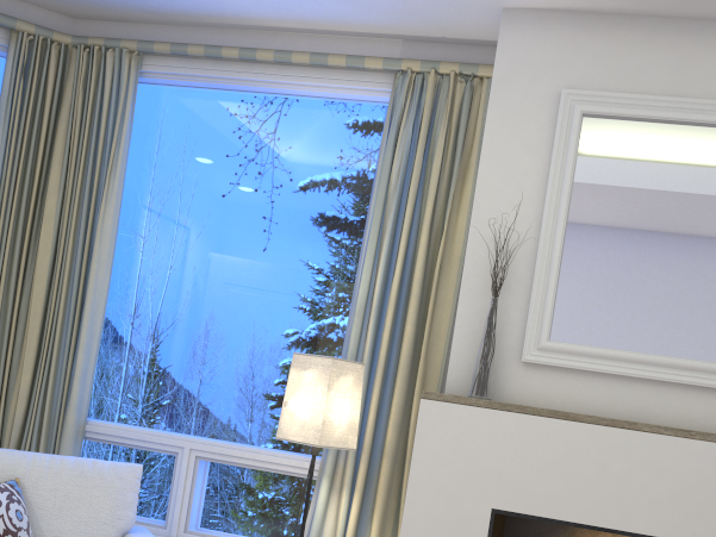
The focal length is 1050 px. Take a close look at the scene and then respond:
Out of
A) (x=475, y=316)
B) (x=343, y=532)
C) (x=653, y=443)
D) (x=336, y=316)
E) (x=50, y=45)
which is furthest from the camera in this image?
(x=50, y=45)

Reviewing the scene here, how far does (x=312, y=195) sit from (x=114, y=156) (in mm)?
849

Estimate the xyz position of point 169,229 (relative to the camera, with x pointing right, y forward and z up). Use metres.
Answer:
(-0.79, 4.48, 0.16)

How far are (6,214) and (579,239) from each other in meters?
2.36

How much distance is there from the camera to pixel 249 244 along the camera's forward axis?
4.38m

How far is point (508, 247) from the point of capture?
365 centimetres

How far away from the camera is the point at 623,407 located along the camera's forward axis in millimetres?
3473

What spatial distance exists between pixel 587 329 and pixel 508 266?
13.4 inches

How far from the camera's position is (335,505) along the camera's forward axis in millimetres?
3994

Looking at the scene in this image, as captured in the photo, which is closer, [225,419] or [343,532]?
[343,532]

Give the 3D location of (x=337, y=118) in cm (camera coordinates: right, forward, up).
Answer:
(-8, 438, 61)

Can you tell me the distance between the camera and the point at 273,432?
4231 millimetres

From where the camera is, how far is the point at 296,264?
432cm

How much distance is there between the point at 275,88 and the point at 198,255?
2.47ft

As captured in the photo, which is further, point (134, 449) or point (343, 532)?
point (134, 449)

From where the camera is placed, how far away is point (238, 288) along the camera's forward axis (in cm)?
436

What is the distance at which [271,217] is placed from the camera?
14.4 feet

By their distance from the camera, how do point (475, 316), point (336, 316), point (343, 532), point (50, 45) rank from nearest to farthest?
point (475, 316)
point (343, 532)
point (336, 316)
point (50, 45)

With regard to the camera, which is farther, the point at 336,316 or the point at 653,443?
the point at 336,316

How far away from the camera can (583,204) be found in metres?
3.61

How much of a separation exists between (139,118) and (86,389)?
46.5 inches

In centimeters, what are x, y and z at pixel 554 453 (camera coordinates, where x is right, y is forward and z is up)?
(64, 340, -60)

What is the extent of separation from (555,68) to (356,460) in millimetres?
1600
